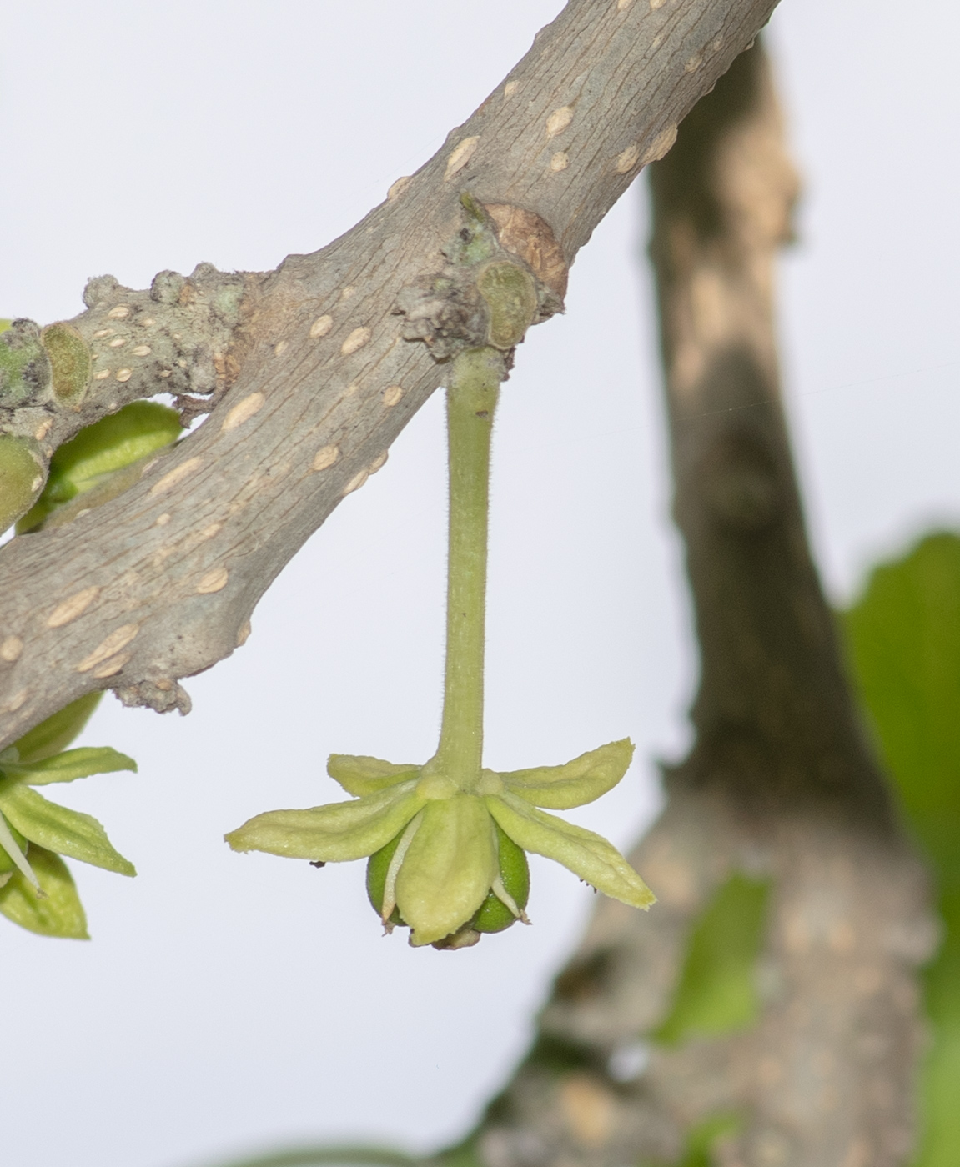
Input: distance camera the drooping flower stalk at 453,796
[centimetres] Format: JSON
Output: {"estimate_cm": 10.2}
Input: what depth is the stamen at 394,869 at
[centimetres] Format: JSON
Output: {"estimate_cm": 10.2}
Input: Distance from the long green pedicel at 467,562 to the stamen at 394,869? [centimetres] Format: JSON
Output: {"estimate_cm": 1.7}
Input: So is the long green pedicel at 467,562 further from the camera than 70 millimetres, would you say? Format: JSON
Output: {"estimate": true}
